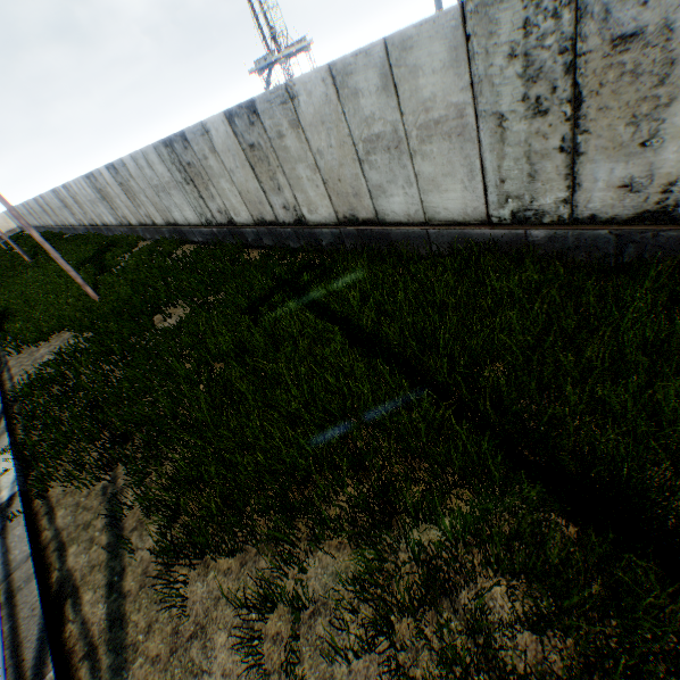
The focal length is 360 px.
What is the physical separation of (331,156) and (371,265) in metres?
2.33

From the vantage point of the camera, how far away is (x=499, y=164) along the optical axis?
546 cm

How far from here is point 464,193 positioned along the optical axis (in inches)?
242

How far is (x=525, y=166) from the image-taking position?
5251 mm

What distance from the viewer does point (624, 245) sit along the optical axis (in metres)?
5.06

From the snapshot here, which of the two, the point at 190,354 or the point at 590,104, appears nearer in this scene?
the point at 590,104

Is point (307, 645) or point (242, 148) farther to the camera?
point (242, 148)

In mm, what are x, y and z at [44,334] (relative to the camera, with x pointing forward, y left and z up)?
(12934, 10485, 179)

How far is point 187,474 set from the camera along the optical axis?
5.06 meters

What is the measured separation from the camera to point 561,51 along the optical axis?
4.21 metres

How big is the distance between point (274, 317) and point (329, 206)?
124 inches

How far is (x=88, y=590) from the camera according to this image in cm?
471

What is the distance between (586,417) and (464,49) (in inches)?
188

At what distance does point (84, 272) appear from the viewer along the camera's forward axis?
17.3 m

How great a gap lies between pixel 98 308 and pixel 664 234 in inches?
586

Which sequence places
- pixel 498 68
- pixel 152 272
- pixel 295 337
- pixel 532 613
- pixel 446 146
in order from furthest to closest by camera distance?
pixel 152 272, pixel 295 337, pixel 446 146, pixel 498 68, pixel 532 613

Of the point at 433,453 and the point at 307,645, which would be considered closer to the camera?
the point at 307,645

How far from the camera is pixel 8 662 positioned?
4164mm

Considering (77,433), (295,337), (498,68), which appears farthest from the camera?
(77,433)

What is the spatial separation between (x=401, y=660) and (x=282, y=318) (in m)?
5.50

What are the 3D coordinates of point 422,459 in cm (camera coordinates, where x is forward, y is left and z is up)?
(428, -98, -142)

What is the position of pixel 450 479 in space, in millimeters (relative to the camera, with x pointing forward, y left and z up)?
(4077, -1250, -1571)

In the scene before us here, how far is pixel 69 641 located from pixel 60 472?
3.51 metres
